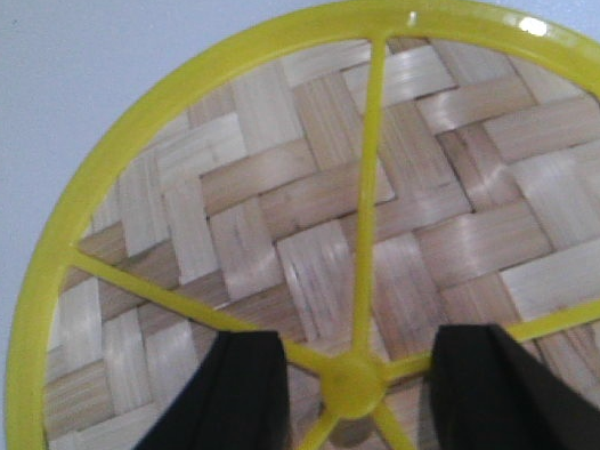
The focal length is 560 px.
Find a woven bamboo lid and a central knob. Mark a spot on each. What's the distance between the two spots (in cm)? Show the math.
Woven bamboo lid: at (527, 205), depth: about 14.8 cm
Central knob: at (353, 385), depth: about 13.7 cm
Offset in the image plane: about 6.4 cm
Depth offset = 14.8 - 13.7 = 1.1 cm
Straight-line distance = sqrt(offset in the image plane^2 + depth offset^2) = sqrt(6.4^2 + 1.1^2) = 6.5 cm
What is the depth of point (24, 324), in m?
0.171
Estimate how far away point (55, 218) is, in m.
0.178
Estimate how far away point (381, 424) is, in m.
0.136
